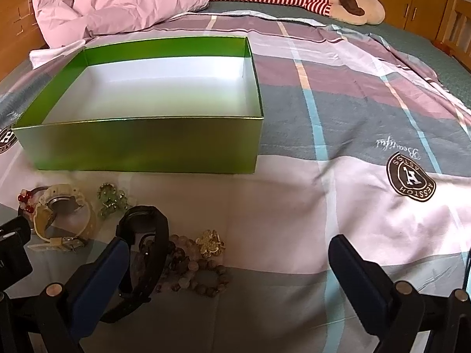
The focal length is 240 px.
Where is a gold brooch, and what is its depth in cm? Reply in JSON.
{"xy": [210, 244], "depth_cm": 18.7}
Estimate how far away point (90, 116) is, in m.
0.30
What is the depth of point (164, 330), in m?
0.15
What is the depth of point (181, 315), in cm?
15.6
